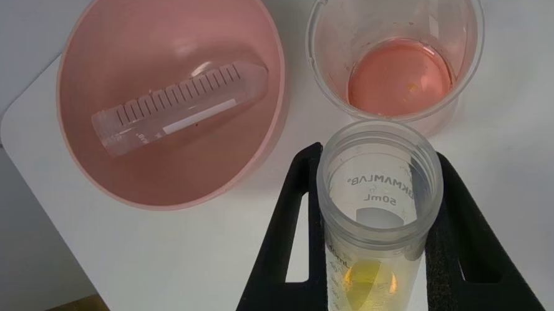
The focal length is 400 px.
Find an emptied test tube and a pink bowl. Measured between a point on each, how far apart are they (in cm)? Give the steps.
Emptied test tube: pixel (156, 114), depth ≈ 25.7 cm
Pink bowl: pixel (178, 18), depth ≈ 27.8 cm
Offset across the image ≈ 7.1 cm
Depth offset = 27.8 - 25.7 = 2.1 cm
Total distance = √(offset across the image² + depth offset²) = √(7.1² + 2.1²) = 7.4 cm
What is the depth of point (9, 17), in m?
0.285
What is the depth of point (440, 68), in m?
0.278
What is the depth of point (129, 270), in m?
0.326
